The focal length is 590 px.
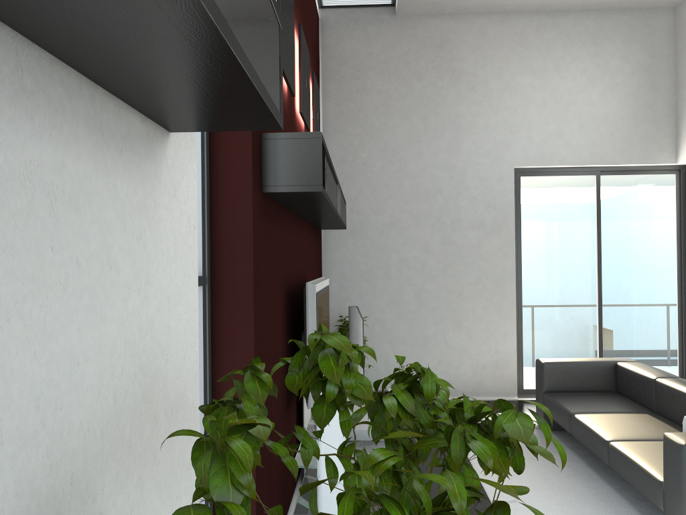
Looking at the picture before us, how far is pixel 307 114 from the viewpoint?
191 inches

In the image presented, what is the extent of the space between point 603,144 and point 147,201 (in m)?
6.57

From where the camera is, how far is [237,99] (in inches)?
50.3

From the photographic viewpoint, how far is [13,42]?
34.8 inches

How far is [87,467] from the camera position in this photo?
43.3 inches

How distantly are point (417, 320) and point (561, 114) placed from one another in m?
2.91

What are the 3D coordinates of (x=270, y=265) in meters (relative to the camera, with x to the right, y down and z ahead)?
(-0.39, 0.05, 3.25)

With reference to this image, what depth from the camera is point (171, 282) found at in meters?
1.58

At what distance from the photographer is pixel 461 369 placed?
22.7 feet

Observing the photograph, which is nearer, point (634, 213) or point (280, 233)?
point (280, 233)

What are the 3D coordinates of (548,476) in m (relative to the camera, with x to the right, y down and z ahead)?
(1.53, 1.63, 4.43)

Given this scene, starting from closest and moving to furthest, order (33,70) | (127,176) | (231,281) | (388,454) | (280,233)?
(388,454) < (33,70) < (127,176) < (231,281) < (280,233)

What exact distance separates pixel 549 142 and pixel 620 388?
2924 mm

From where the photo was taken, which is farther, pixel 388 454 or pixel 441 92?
pixel 441 92

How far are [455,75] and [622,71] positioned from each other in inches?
75.6

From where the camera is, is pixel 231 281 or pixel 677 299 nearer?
pixel 231 281

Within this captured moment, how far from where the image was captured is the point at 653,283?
696cm

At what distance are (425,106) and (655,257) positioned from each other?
3.22 m

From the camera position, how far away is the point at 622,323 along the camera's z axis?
697 centimetres

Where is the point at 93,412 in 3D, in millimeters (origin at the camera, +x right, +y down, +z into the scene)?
(-474, 294, 1128)

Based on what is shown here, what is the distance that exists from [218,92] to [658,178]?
6991 mm

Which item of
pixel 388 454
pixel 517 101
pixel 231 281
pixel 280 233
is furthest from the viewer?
pixel 517 101

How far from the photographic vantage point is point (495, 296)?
6903 millimetres
